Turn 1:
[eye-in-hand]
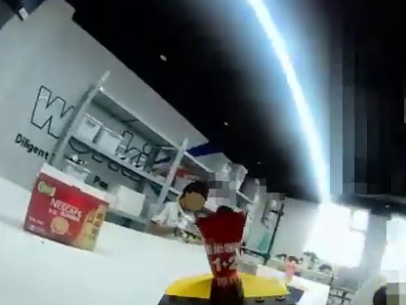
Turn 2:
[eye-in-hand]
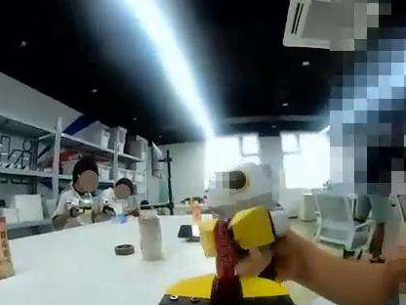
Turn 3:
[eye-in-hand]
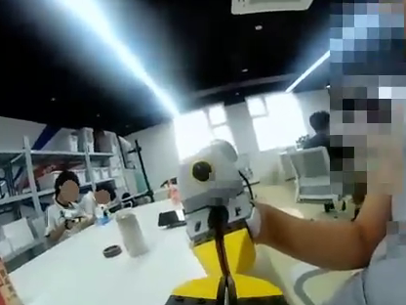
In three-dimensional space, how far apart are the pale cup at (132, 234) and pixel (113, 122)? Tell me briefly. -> Looks like 4.46 meters.
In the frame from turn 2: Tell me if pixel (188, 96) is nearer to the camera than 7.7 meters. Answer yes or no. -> yes
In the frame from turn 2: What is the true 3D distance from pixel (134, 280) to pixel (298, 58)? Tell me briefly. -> Straight line: 2.85 meters.
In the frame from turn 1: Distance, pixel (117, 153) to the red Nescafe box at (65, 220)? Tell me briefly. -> Around 2.49 meters, point to point.
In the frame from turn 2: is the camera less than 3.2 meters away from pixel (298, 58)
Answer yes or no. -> yes
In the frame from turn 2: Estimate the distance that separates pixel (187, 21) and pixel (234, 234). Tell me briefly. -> Around 2.26 meters, point to point.
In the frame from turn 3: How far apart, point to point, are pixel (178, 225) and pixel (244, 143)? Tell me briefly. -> Best guess: 3.93 meters.
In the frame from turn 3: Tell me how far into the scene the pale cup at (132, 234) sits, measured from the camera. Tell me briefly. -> 0.64 meters.
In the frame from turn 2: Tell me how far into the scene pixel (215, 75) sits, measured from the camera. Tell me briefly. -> Roughly 2.88 meters from the viewpoint.
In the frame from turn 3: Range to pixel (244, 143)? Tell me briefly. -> About 4.64 meters from the camera.
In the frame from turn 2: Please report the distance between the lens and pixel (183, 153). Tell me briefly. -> Approximately 5.23 meters.
